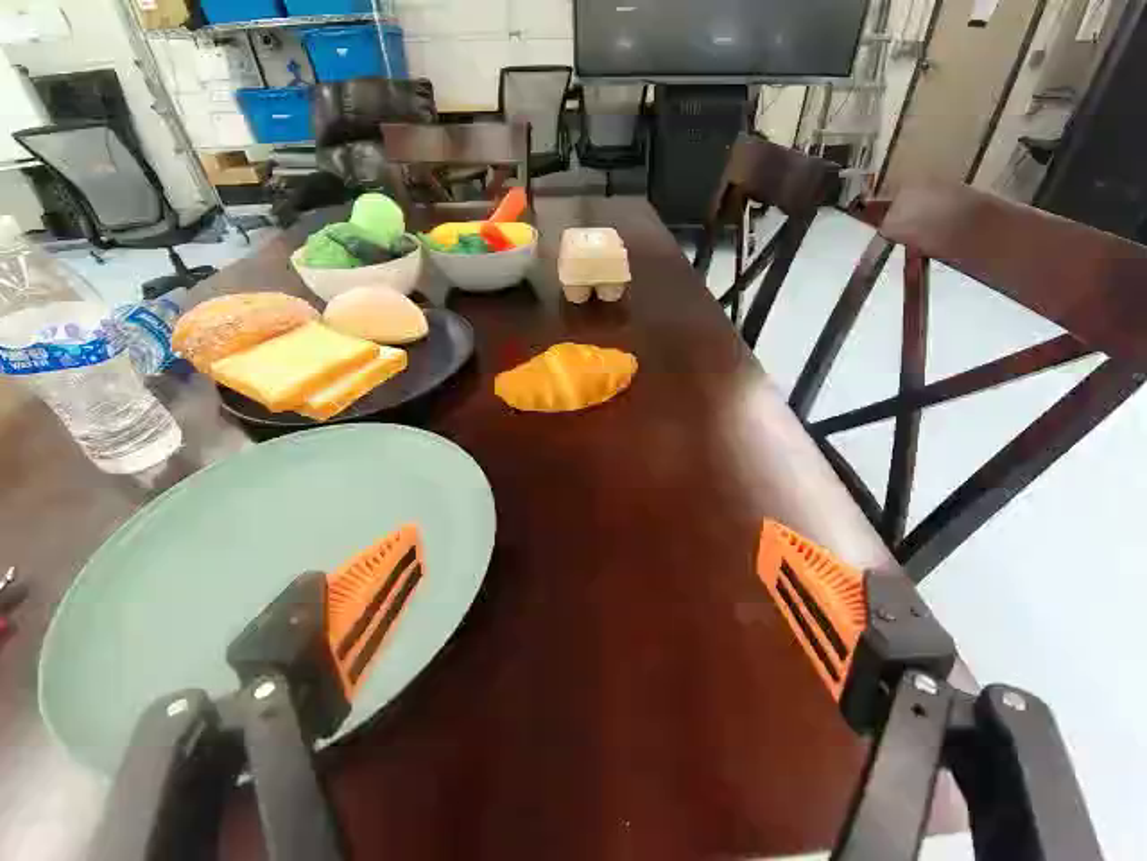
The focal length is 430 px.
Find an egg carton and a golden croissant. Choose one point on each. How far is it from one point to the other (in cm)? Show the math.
Egg carton: at (592, 266), depth ~ 55.1 cm
Golden croissant: at (565, 377), depth ~ 38.4 cm
Gap across the image ~ 17.2 cm
Depth gap = 55.1 - 38.4 = 16.7 cm
Distance = sqrt(gap across the image**2 + depth gap**2) = sqrt(17.2**2 + 16.7**2) = 24.0 cm
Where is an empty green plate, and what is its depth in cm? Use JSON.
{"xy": [271, 556], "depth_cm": 27.6}
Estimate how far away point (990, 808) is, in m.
0.089
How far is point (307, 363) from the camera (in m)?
0.391
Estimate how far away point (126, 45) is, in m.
2.755
